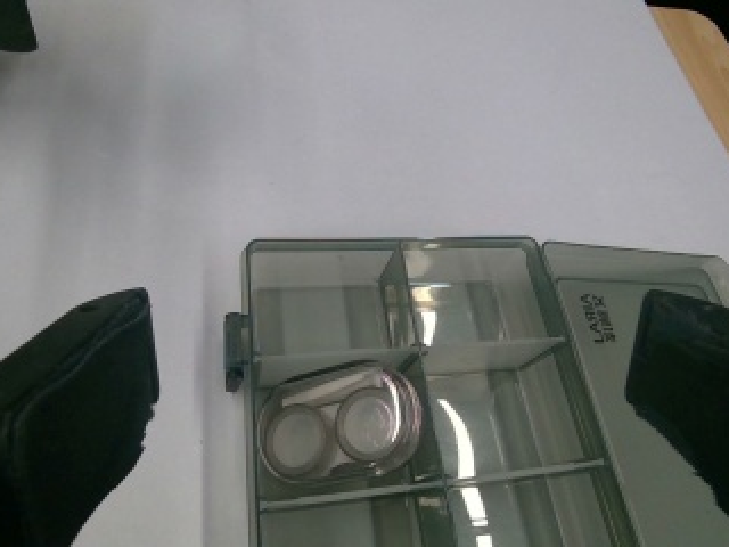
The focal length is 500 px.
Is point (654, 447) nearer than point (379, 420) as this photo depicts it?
No

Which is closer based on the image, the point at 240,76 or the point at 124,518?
the point at 124,518

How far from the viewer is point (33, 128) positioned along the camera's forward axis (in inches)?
9.63

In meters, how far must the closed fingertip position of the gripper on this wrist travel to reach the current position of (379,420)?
0.081

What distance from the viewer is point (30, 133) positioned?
243 mm

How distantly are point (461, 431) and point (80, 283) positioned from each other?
0.598 feet

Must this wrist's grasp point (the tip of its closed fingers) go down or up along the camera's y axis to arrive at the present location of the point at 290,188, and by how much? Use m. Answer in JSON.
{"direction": "up", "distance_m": 0.052}

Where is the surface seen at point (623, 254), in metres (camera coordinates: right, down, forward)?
(0.134, -0.010, 0.260)

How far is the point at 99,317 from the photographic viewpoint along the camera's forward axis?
7.4 centimetres

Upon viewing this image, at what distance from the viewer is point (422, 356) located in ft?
0.630

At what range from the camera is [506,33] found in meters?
0.360

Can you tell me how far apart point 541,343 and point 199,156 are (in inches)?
7.52

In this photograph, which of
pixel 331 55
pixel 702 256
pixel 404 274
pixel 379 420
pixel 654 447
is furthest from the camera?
pixel 331 55

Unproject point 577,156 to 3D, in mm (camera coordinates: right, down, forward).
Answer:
(135, -75, 318)

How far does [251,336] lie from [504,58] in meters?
0.276

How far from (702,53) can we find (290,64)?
1.191 ft

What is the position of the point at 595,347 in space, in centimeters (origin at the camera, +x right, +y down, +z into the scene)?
(10.8, 3.5, 23.4)

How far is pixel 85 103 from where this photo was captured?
25.8cm

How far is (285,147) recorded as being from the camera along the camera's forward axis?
0.273 meters

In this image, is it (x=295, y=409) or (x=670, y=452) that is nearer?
(x=295, y=409)

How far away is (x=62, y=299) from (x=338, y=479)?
14.2cm

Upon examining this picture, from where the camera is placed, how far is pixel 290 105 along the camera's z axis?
287mm

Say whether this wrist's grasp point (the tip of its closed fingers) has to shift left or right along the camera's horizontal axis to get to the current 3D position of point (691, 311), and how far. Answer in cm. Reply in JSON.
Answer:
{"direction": "right", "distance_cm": 4.5}

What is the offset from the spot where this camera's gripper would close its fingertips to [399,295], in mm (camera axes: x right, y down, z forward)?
(10, 3, 103)

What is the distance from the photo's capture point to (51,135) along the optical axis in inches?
9.64

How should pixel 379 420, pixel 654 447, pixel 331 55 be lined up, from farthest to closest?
pixel 331 55
pixel 654 447
pixel 379 420

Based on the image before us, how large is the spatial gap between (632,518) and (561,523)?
41 mm
